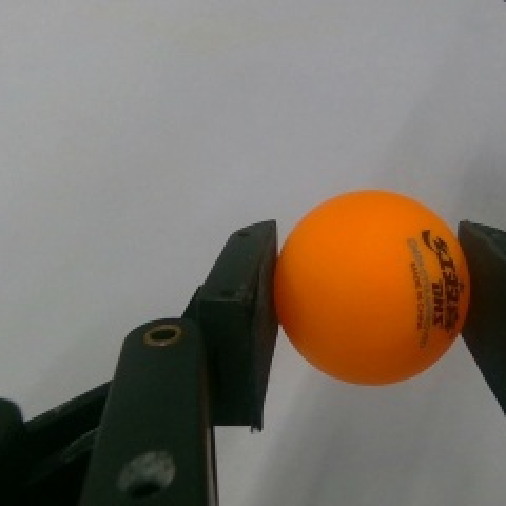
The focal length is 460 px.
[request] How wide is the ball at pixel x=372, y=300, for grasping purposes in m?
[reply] 0.037 meters
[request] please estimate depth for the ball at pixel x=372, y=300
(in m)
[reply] 0.078 meters
